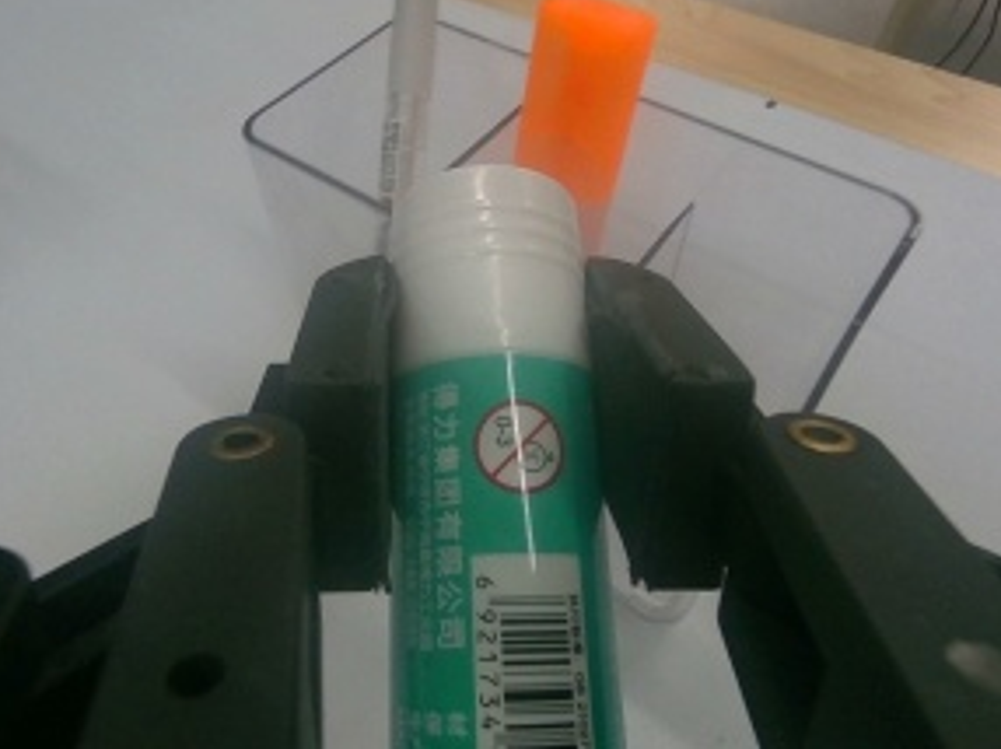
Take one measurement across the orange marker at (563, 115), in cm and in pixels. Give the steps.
Actual size ≈ 2.3 cm
Edges: (522, 105), (627, 132)
Size in pixels = sqrt((627 - 522)^2 + (132 - 105)^2) = 108 px
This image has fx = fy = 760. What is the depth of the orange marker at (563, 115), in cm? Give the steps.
Distance = focal length * actual size / size in pixels = 760 * 2.3 / 108 = 16.2 cm
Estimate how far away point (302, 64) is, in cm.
35.9
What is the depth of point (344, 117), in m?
0.191
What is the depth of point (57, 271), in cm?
28.1
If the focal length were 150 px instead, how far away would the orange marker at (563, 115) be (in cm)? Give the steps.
Distance = focal length * actual size / size in pixels = 150 * 2.3 / 108 = 3.2 cm
